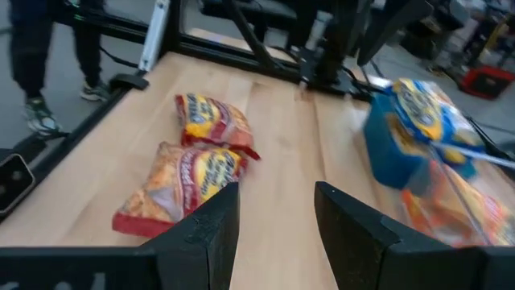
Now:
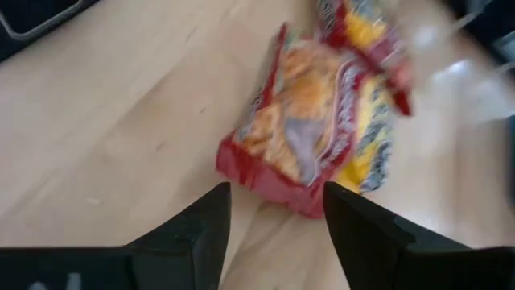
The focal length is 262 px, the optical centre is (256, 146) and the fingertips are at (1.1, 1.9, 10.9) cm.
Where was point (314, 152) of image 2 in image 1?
[175, 202]
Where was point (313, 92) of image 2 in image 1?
[161, 173]
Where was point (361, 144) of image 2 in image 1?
[205, 188]
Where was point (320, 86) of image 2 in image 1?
[166, 169]
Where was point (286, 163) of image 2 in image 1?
[158, 214]
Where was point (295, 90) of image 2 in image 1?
[153, 176]
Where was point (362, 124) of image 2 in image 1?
[199, 177]
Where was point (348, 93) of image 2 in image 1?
[185, 165]
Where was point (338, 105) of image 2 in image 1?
[180, 174]
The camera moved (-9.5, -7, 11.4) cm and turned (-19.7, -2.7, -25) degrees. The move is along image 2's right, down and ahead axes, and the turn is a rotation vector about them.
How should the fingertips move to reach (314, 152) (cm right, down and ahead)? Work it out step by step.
Same point in image 1: (175, 202)
Lens distortion: small
Corrected for the turn = (175, 202) rotated by (19.7, 2.7, 25) degrees = (191, 77)
Shift in x = 191 - 314 = -123 px
Pixels from centre = 191 - 256 = -65 px
Depth = (focal length * move right - pixels from centre * move ahead) / shift = (262 * (-9.5) - (-65) * 11.4) / (-123) = (-2489 - (-741)) / (-123) = -1748 / (-123) = 14.2 cm
Right of the camera = (x - centre x) * depth / focal length = (314 - 256) * 14.2 / 262 = 3.1 cm
Down from the camera = (y - centre y) * depth / focal length = (152 - 146) * 14.2 / 262 = 0.3 cm
From the fingertips = (right, down, depth) - fingertips = (3.1, 0.3, 14.2) - (1.1, 1.9, 10.9) = (2.0, -1.6, 3.3) cm
Would closing now pinch that exact spot? no
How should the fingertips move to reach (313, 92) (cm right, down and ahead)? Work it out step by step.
Same point in image 1: (161, 173)
Lens distortion: small
Corrected for the turn = (161, 173) rotated by (19.7, 2.7, 25) degrees = (187, 42)
Shift in x = 187 - 313 = -126 px
Pixels from centre = 187 - 256 = -69 px
Depth = (focal length * move right - pixels from centre * move ahead) / shift = (262 * (-9.5) - (-69) * 11.4) / (-126) = (-2489 - (-786.6)) / (-126) = -1702.4 / (-126) = 13.5 cm
Right of the camera = (x - centre x) * depth / focal length = (313 - 256) * 13.5 / 262 = 2.9 cm
Down from the camera = (y - centre y) * depth / focal length = (92 - 146) * 13.5 / 262 = -2.8 cm
From the fingertips = (right, down, depth) - fingertips = (2.9, -2.8, 13.5) - (1.1, 1.9, 10.9) = (1.8, -4.7, 2.6) cm
Would closing now pinch that exact spot? no
